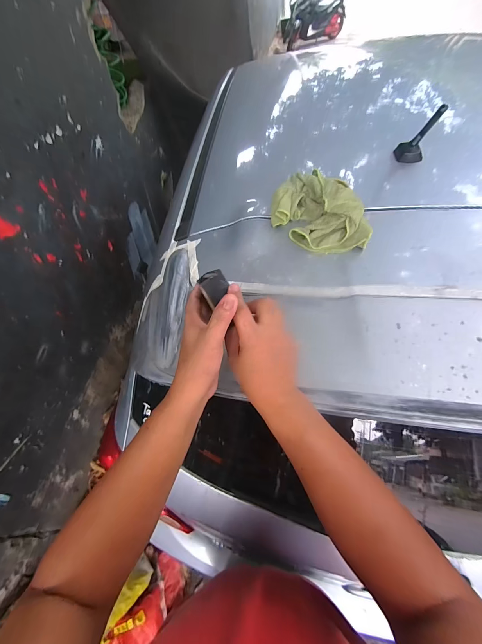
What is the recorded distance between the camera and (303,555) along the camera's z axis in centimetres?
65.5

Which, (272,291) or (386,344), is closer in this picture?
(386,344)

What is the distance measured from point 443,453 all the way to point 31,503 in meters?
1.796

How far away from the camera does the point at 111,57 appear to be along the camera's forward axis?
1277 mm

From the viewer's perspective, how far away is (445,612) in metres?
0.269

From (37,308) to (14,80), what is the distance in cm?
72.6

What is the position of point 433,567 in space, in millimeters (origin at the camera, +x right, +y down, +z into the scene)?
(186, 234, 290)

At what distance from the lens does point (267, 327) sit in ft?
1.132

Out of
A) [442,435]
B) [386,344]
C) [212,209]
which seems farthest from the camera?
[212,209]

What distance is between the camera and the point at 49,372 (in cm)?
116.8

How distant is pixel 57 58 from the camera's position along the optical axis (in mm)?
965

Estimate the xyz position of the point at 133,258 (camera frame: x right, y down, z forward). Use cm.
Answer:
(-65.5, -39.5, 171.1)

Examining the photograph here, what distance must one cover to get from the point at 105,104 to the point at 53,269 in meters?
0.821

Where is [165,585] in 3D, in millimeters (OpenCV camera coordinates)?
(-343, 1184, 1353)

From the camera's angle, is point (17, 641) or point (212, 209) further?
point (212, 209)

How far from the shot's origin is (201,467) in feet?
2.139

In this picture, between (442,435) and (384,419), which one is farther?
(442,435)

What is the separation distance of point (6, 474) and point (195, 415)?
1127 mm

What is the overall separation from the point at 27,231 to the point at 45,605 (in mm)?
1059

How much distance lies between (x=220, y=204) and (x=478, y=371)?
154.4 cm

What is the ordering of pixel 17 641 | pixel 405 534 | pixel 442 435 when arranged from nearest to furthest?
pixel 17 641 → pixel 405 534 → pixel 442 435

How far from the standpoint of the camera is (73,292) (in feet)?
4.083

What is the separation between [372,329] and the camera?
42.6 centimetres
